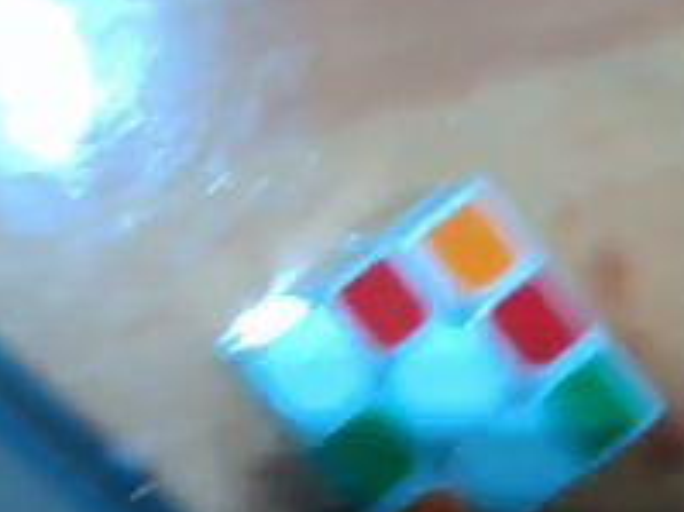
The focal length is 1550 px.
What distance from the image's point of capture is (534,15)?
339 mm

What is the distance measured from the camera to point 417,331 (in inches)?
10.95

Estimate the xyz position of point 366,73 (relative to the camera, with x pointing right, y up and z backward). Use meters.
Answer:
(0.005, 0.039, -0.335)

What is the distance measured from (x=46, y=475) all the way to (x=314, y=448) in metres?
0.074

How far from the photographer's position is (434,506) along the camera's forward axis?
27.8 cm

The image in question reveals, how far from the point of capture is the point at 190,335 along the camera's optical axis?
33.0 centimetres

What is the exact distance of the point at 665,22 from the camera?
343 millimetres

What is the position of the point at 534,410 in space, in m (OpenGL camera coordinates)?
(0.034, -0.028, -0.281)

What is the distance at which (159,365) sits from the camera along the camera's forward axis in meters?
0.329

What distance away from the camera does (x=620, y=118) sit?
0.342 meters

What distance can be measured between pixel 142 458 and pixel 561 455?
94mm

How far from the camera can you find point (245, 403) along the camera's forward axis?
1.086ft

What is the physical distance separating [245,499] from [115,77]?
94 millimetres

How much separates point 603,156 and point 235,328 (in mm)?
87

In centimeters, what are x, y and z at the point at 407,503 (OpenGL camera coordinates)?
(1.1, -4.4, -27.8)

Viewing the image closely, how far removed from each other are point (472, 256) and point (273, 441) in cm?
7.6

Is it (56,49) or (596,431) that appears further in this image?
(56,49)

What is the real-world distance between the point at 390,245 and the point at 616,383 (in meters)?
0.047

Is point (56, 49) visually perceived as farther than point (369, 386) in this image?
Yes

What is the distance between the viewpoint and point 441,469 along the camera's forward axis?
27.9 cm

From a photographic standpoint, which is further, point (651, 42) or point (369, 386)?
point (651, 42)
